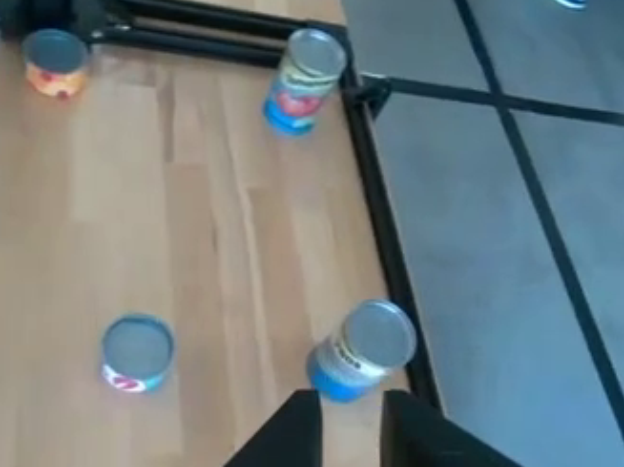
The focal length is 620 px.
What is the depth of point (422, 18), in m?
2.44
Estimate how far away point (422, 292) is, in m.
1.83
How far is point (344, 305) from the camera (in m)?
0.67
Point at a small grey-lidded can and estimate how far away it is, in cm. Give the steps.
Pixel: (138, 340)
Endpoints: (138, 313), (138, 391)
Span in pixels = 391 - 313 = 78 px
Actual span ≈ 7.1 cm
Distance from the camera = focal length · actual span / span in pixels = 620 · 7.1 / 78 = 56.4 cm
